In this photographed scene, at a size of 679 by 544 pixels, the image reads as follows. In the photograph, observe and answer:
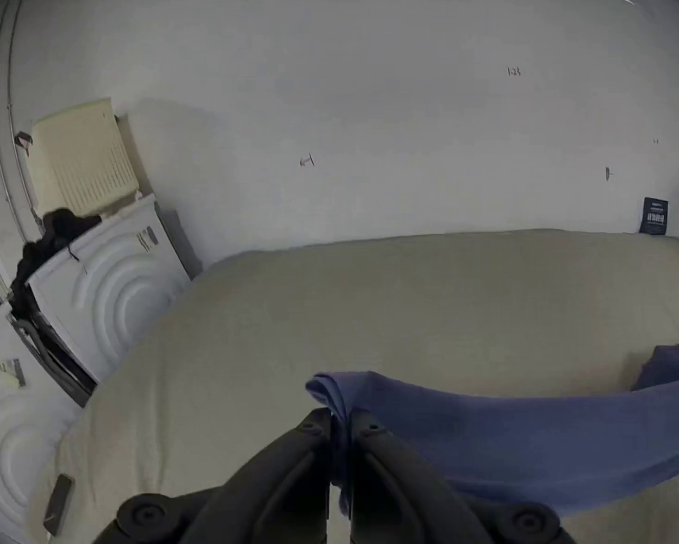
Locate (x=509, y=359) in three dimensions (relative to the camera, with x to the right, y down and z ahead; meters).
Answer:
(0.246, 0.119, 0.314)

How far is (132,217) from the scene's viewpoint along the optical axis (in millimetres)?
734

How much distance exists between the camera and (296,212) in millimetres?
872

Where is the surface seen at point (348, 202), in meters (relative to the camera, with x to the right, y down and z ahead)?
(0.029, -0.220, 0.815)

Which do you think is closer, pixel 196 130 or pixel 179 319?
pixel 179 319

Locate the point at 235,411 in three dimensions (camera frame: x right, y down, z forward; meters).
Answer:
(-0.160, 0.207, 0.340)

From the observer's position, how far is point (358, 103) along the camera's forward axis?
652 mm

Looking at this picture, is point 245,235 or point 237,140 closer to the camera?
point 237,140

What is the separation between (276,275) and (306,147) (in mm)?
401

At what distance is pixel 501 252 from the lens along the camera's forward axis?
57.5cm

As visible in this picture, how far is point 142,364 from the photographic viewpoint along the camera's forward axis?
482mm

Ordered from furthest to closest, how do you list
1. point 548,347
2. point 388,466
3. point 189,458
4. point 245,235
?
1. point 245,235
2. point 548,347
3. point 189,458
4. point 388,466

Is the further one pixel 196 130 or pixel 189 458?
pixel 196 130

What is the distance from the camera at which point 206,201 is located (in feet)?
3.035

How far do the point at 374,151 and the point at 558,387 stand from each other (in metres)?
0.712

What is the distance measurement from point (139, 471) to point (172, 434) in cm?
9.2

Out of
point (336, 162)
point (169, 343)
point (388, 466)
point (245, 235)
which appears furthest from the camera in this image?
point (245, 235)

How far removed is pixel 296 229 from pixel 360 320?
1.739 ft

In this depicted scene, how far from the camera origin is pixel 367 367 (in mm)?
370

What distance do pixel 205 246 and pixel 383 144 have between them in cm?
81.3

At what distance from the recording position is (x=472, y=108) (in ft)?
1.908

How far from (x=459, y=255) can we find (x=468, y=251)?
0.034m

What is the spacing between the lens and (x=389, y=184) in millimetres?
756
